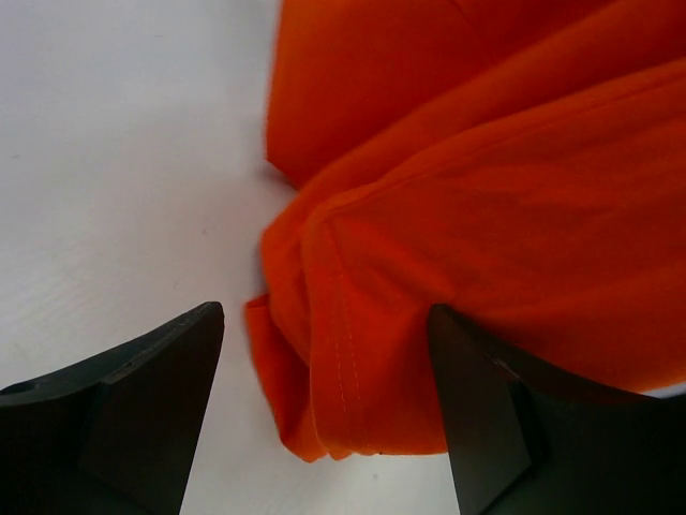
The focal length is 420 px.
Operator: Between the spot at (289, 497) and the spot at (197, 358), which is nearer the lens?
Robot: the spot at (197, 358)
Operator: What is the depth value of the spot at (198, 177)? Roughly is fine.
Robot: roughly 24 cm
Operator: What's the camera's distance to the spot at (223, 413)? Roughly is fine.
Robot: roughly 22 cm
